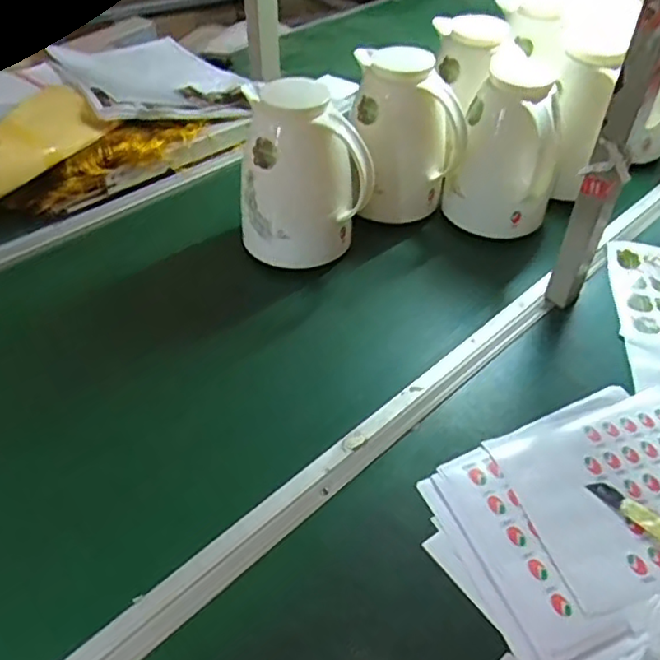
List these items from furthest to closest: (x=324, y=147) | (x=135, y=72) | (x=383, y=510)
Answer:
1. (x=135, y=72)
2. (x=324, y=147)
3. (x=383, y=510)

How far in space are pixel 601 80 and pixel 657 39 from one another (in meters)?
0.33

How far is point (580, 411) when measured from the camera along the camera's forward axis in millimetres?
709

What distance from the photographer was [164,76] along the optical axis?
43.27 inches

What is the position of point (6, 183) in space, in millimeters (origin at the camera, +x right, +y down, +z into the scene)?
(-416, -188, 831)

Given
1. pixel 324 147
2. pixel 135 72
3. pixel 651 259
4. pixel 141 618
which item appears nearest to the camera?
pixel 141 618

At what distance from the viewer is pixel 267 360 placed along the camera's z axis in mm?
990

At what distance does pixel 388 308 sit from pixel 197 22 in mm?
1025

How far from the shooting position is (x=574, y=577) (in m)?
0.55

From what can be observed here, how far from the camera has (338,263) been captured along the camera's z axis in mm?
933

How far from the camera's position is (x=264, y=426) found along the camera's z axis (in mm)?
1021

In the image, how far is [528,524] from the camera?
591mm

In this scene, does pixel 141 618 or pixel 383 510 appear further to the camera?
pixel 383 510

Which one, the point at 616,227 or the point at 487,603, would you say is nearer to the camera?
the point at 487,603

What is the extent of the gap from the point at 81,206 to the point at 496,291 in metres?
0.62

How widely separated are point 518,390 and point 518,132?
326mm

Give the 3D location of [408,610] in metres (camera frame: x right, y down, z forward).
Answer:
(0.066, 0.234, 0.538)

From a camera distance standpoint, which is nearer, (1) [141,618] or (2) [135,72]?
(1) [141,618]

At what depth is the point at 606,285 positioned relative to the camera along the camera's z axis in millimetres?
883

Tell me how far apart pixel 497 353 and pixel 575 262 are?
0.569ft

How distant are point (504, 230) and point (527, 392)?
0.29 metres

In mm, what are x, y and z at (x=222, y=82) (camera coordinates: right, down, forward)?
(-189, -435, 1135)

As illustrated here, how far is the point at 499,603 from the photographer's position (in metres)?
0.54
